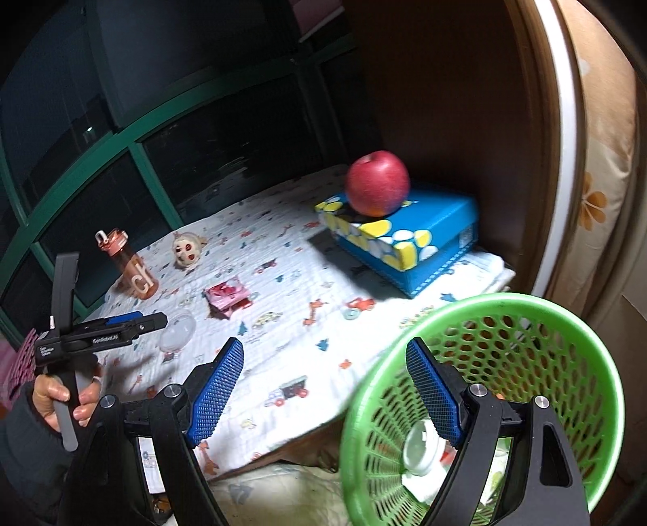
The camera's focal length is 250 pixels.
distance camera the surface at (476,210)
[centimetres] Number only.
28.9
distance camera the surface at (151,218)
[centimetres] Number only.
69.6
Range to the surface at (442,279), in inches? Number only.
12.3
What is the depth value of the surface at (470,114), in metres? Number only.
0.221
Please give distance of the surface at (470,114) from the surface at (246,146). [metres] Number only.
0.707
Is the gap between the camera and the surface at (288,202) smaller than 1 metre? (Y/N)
Y.
